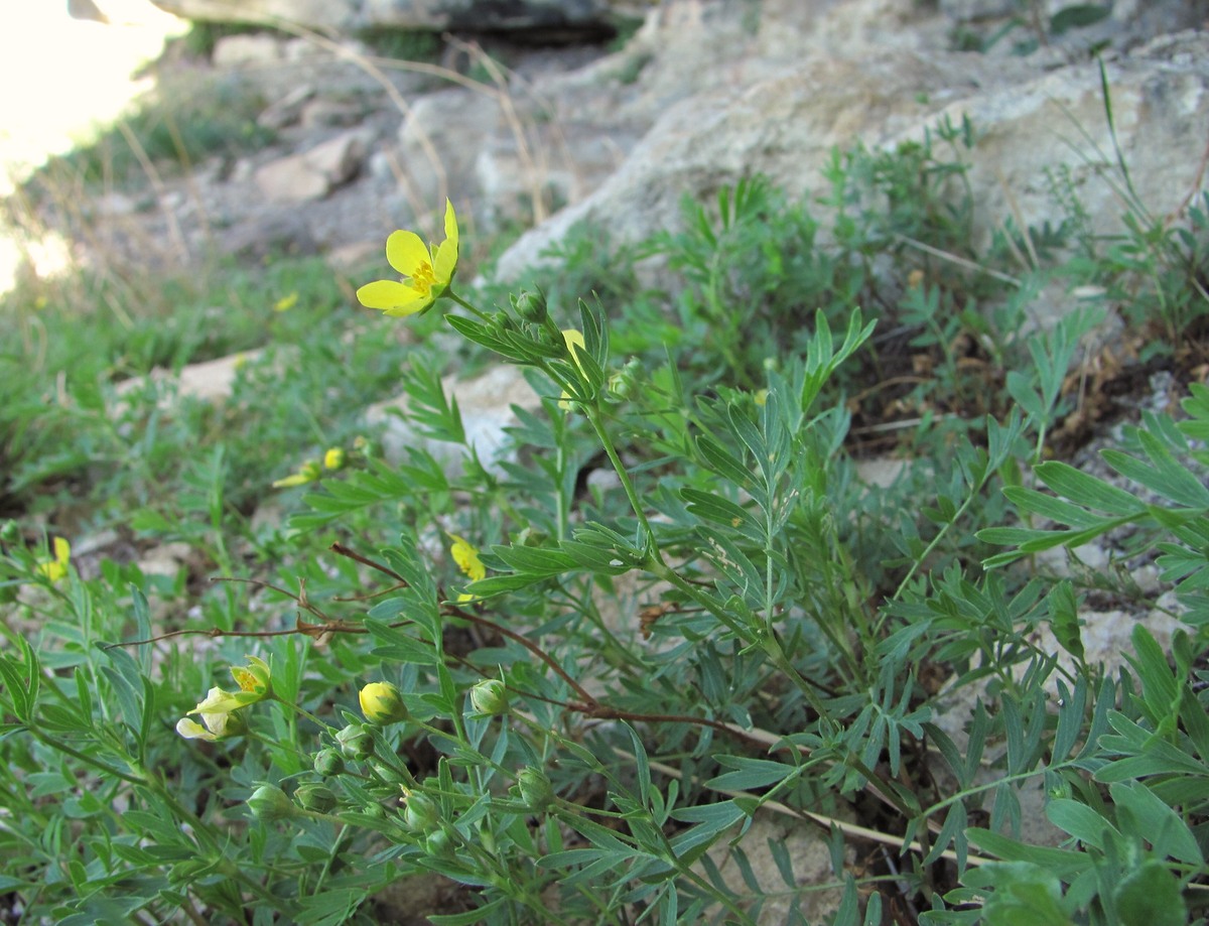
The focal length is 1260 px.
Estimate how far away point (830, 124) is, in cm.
52.3
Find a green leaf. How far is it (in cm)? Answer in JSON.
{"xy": [1087, 490], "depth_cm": 21.0}
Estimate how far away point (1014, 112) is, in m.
0.451
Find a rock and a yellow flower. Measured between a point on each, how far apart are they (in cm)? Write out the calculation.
Rock: at (476, 418), depth ≈ 48.5 cm
Yellow flower: at (416, 271), depth ≈ 25.0 cm
Gap in the image plane ≈ 2.4 cm
Depth gap = 48.5 - 25.0 = 23.5 cm
Distance = √(gap in the image plane² + depth gap²) = √(2.4² + 23.5²) = 23.6 cm
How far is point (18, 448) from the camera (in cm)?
57.0
